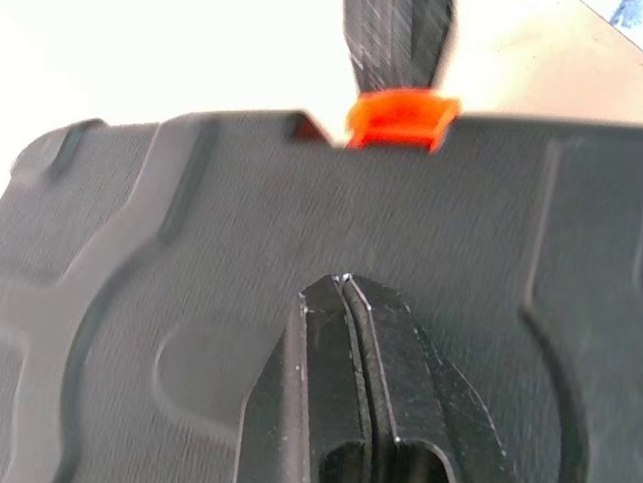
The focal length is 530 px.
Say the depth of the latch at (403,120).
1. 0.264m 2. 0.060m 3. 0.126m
3.
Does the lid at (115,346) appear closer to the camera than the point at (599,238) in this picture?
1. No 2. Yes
1.
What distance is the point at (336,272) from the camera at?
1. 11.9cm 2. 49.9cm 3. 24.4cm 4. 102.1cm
1.
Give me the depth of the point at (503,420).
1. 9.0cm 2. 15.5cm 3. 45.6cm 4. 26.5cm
1.
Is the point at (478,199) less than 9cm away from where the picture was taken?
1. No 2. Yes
1.
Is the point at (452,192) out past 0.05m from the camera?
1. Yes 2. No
1.
